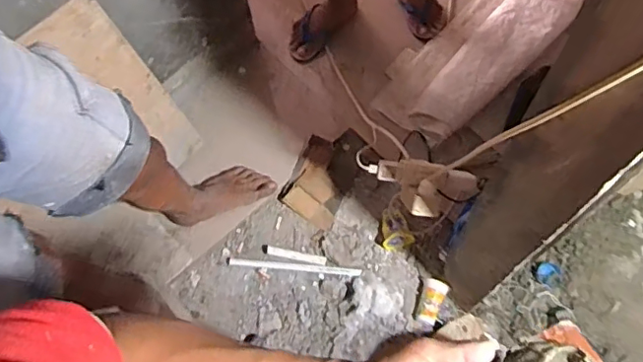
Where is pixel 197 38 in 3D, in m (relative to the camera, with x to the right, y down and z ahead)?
(-0.312, -0.357, 1.392)

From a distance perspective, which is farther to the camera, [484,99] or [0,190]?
[484,99]

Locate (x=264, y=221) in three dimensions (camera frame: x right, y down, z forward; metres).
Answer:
(-0.144, 0.102, 1.398)

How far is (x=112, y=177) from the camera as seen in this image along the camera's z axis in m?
0.763

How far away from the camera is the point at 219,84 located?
151.6 centimetres

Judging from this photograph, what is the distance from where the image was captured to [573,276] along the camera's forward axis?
139.3 cm

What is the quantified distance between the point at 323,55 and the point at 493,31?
47.2 cm

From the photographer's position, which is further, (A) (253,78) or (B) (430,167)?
(A) (253,78)

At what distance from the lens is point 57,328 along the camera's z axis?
1.103ft

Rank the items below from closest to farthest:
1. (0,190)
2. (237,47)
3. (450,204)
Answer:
(0,190) < (450,204) < (237,47)

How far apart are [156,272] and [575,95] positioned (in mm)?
1094

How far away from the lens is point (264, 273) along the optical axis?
4.467ft

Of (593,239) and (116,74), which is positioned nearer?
(116,74)

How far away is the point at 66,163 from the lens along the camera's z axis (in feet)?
2.202

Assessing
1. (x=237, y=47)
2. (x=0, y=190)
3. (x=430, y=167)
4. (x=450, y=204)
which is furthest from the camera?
(x=237, y=47)

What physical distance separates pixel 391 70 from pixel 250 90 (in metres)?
0.395

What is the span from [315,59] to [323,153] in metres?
0.288

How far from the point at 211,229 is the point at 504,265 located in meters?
0.733

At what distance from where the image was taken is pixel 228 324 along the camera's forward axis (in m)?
1.323

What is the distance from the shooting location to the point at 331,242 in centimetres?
135.9

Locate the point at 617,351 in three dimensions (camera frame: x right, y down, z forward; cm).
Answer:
(69.8, 40.1, 129.2)

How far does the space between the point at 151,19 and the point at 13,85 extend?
0.726 meters

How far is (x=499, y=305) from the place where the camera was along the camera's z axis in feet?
4.385
